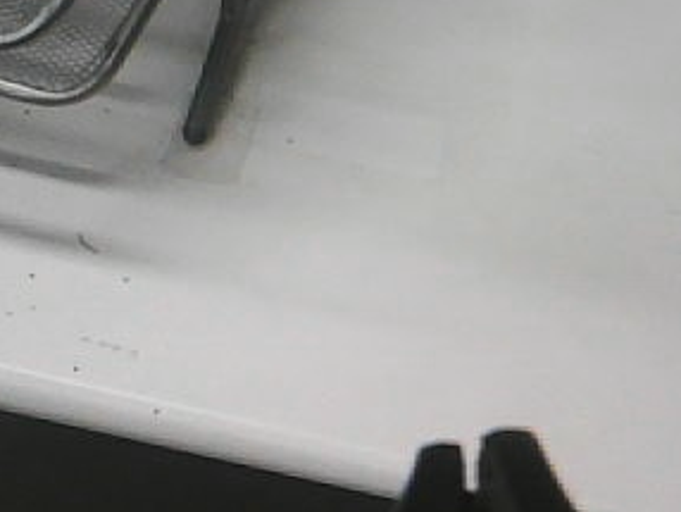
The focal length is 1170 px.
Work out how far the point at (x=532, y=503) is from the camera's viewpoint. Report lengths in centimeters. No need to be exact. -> 10
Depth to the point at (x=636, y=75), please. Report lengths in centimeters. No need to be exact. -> 50
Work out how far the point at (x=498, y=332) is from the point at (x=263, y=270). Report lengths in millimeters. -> 91
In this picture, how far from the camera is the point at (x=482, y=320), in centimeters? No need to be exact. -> 44
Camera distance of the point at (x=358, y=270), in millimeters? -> 444
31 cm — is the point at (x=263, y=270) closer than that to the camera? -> no
